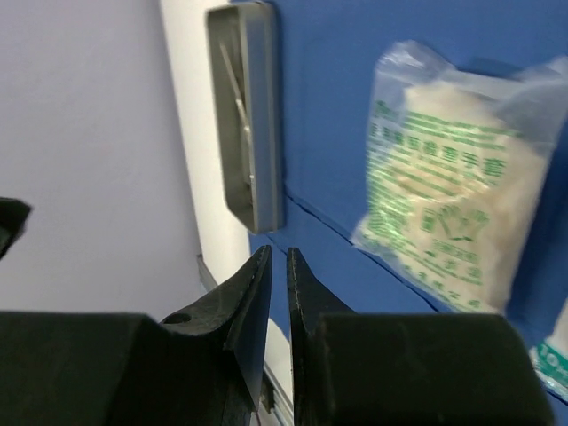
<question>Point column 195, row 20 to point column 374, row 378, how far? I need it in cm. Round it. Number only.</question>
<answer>50</answer>
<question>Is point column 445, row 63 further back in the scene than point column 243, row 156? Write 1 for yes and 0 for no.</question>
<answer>0</answer>
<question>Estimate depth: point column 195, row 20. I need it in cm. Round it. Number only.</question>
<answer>44</answer>
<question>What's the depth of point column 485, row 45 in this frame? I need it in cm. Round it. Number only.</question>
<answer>13</answer>
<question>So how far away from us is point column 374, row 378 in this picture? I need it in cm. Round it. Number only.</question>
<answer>3</answer>
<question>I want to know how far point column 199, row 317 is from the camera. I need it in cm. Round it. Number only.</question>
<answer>7</answer>
